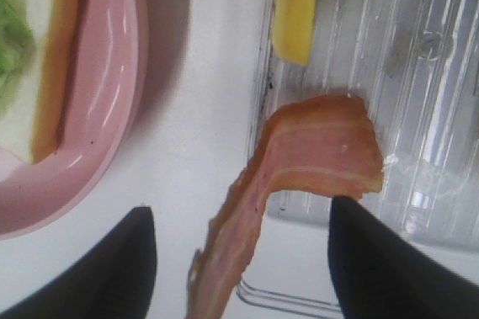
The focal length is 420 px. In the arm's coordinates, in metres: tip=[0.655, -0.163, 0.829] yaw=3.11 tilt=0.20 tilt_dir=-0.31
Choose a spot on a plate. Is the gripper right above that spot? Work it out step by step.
Plate: pixel (13, 197)
Spot straight below the gripper: (235, 231)
Offset right in the image ≈ -0.123 m
Offset up in the image ≈ -0.035 m (as if seen from straight overhead; perspective puts the point's pixel above the landing spot)
Image right, in the arm's axes = (cos(yaw), sin(yaw)) = (cos(3.11), sin(3.11)) = (-1.000, 0.032)
Image up, in the arm's axes = (-sin(yaw), cos(yaw)) = (-0.032, -1.000)
Move = offset right * image right + offset up * image up = -0.123 * (-1.000, 0.032) + (-0.035) * (-0.032, -1.000) = (0.124, 0.031) m
New position = tip + move = (0.655, -0.163) + (0.124, 0.031) = (0.779, -0.132) m
Length of the move = sqrt(0.124^2 + 0.031^2) = 0.128 m
Lined up (within 0.02 m)? 0.128 >= 0.02, so no
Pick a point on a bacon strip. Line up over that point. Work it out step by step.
Bacon strip: pixel (316, 148)
Spot straight below the gripper: (235, 231)
Offset right in the image ≈ 0.024 m
Offset up in the image ≈ 0.004 m
Image right, in the arm's axes = (cos(yaw), sin(yaw)) = (cos(3.11), sin(3.11)) = (-1.000, 0.032)
Image up, in the arm's axes = (-sin(yaw), cos(yaw)) = (-0.032, -1.000)
Move = offset right * image right + offset up * image up = 0.024 * (-1.000, 0.032) + 0.004 * (-0.032, -1.000) = (-0.024, -0.003) m
New position = tip + move = (0.655, -0.163) + (-0.024, -0.003) = (0.631, -0.166) m
Length of the move = sqrt((-0.024)^2 + (-0.003)^2) = 0.024 m
Lined up before moving (within 0.02 m)? 0.024 >= 0.02, so no
